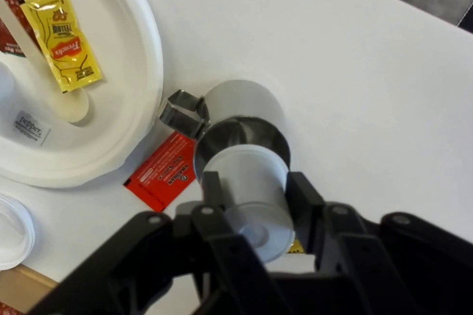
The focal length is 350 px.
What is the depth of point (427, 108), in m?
0.30
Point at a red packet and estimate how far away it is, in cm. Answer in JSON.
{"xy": [164, 175], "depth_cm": 34.4}
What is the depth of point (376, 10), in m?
0.27
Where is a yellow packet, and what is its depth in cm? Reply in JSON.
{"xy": [47, 8], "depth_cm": 28.2}
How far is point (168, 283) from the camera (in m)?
0.12
